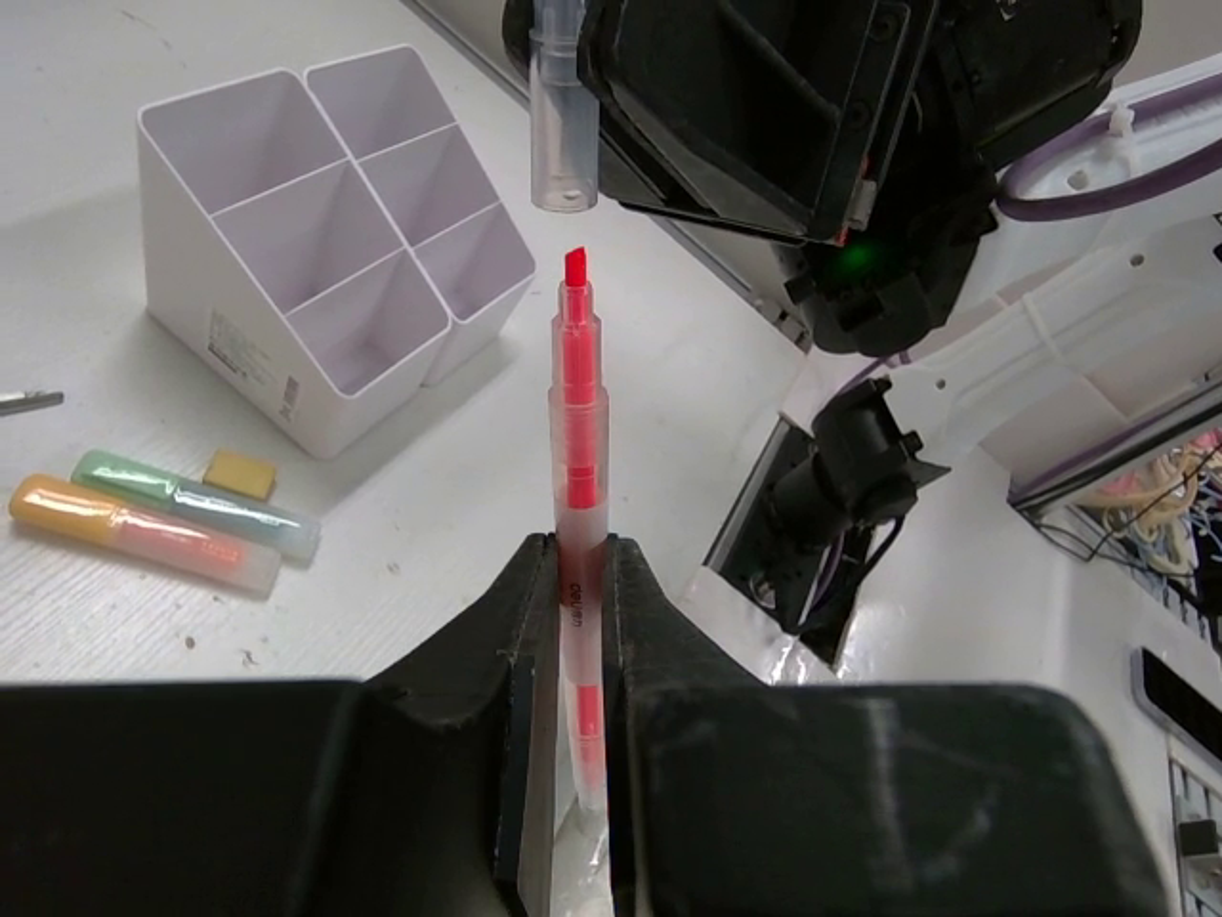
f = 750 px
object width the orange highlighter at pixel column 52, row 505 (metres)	0.02
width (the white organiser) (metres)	0.22
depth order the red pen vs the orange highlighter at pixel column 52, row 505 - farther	orange highlighter
